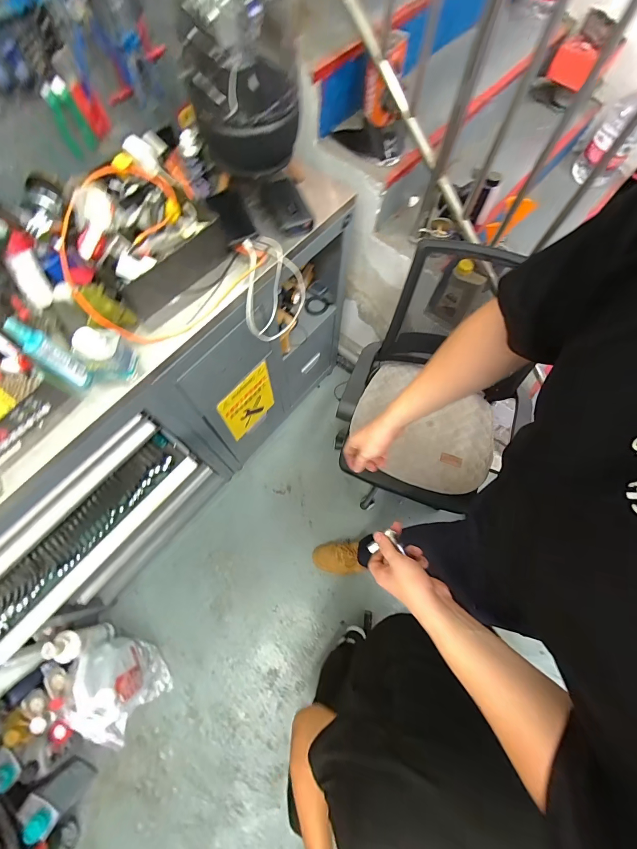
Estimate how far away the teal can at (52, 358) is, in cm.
58.9
